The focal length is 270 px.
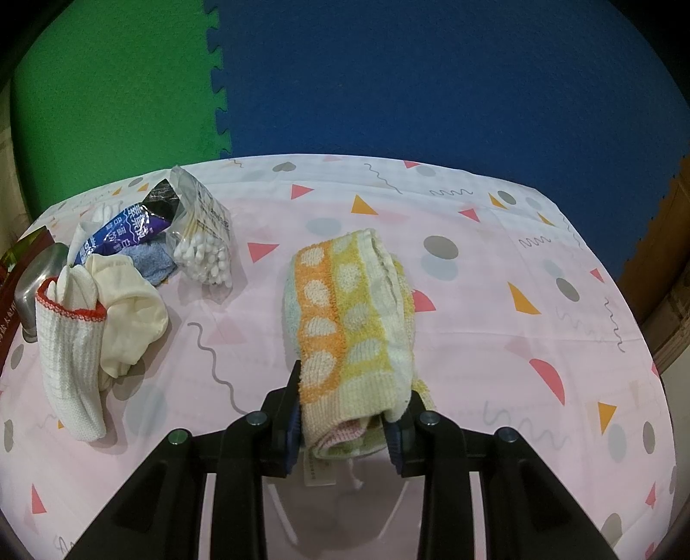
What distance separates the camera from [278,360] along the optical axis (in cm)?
13.8

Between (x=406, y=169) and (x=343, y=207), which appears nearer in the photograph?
(x=343, y=207)

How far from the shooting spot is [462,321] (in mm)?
158

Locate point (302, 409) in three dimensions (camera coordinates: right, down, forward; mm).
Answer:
(-14, 41, 90)

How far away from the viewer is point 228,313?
15.8 cm

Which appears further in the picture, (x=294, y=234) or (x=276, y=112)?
(x=276, y=112)

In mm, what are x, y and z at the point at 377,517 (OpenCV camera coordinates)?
(16, 96, 85)

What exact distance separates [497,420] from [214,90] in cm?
50.3

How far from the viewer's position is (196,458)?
0.060m

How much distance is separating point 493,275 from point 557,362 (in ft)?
0.291

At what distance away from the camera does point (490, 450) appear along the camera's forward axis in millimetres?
62

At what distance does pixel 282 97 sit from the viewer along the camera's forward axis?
0.294 meters

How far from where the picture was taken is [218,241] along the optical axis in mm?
152

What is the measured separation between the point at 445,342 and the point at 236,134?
0.410m

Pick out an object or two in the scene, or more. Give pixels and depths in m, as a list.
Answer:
- blue cloth (151, 263): 0.161 m
- blue packet (121, 233): 0.143 m
- pink tablecloth (496, 345): 0.146 m

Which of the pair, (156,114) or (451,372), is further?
(156,114)

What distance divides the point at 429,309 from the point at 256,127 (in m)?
0.365

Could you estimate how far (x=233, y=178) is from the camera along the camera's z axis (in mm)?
295
